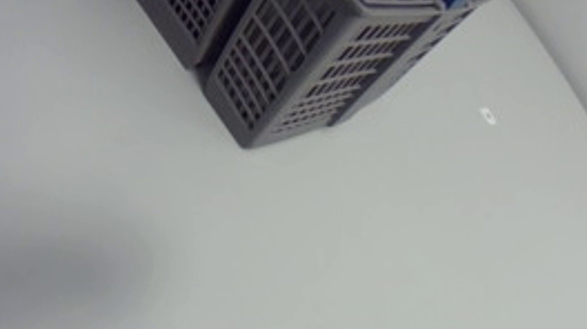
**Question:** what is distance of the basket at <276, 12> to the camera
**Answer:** 23.5 centimeters

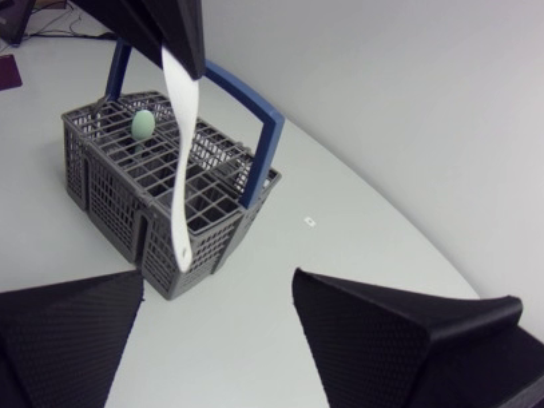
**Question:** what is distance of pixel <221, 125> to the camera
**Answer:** 61.8 centimeters

